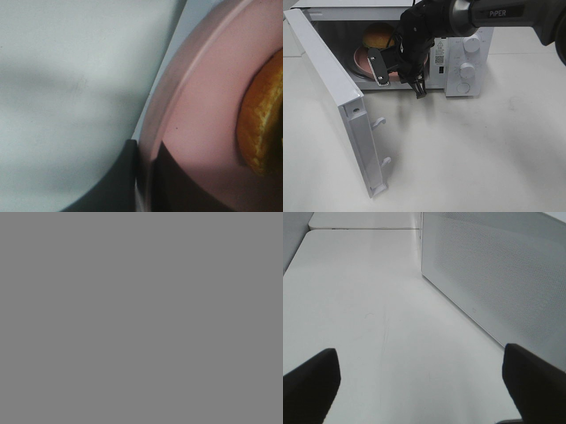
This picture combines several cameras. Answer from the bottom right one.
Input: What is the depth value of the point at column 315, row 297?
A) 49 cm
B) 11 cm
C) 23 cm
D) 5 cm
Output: A) 49 cm
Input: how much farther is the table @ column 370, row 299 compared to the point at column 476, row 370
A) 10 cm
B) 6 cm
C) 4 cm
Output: A) 10 cm
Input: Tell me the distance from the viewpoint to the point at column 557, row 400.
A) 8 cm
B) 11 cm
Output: A) 8 cm
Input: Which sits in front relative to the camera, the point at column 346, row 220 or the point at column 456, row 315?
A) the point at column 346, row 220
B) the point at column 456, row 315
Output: B) the point at column 456, row 315
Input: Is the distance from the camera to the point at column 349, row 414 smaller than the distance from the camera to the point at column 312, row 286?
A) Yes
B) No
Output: A) Yes
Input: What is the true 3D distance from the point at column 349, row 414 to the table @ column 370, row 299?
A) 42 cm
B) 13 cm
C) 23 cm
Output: C) 23 cm
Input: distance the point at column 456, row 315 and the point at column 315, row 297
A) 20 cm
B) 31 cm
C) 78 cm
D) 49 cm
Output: B) 31 cm
